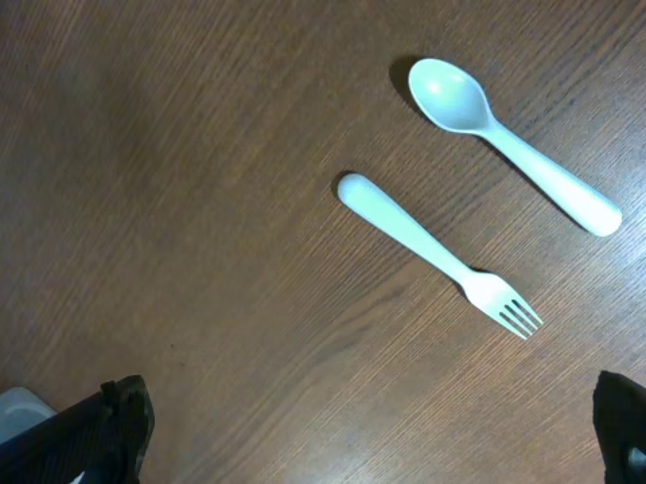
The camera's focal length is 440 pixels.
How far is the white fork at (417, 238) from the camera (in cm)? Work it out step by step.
Actual size ≈ 16.7 cm
Endpoints: (339, 181), (536, 327)
Apparent size = sqrt((536 - 339)^2 + (327 - 181)^2) = 245 px
Distance from the camera = focal length * actual size / apparent size = 440 * 16.7 / 245 = 30.0 cm
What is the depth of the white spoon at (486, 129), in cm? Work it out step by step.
Actual size ≈ 15.7 cm
Endpoints: (415, 66), (605, 235)
Apparent size = sqrt((605 - 415)^2 + (235 - 66)^2) = 254 px
Distance from the camera = focal length * actual size / apparent size = 440 * 15.7 / 254 = 27.2 cm
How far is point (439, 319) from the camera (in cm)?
30.6
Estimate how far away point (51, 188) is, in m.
0.309
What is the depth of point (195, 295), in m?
0.320
